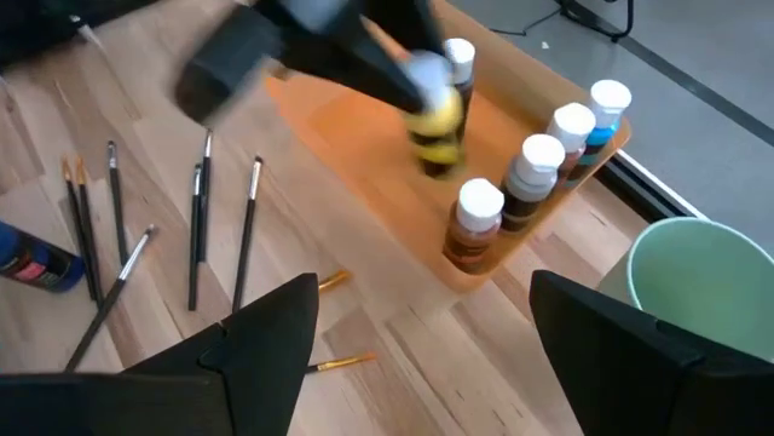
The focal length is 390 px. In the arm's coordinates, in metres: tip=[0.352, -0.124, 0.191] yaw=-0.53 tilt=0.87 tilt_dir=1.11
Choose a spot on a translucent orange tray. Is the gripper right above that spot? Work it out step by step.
Translucent orange tray: at (352, 145)
Spot straight below the gripper: (432, 377)
Gap right in the picture ≈ -0.068 m
Gap up in the picture ≈ 0.207 m
Picture right, in the arm's axes = (cos(yaw), sin(yaw)) = (cos(-0.53), sin(-0.53)) = (0.863, -0.506)
Picture up, in the arm's axes = (-sin(yaw), cos(yaw)) = (0.506, 0.863)
Move = gap right * picture right + gap up * picture up = -0.068 * (0.863, -0.506) + 0.207 * (0.506, 0.863) = (0.046, 0.213) m
New position = tip + move = (0.352, -0.124) + (0.046, 0.213) = (0.398, 0.089) m
Length of the move = sqrt(0.046^2 + 0.213^2) = 0.218 m
Lined up (within 0.02 m)? 0.218 >= 0.02, so no
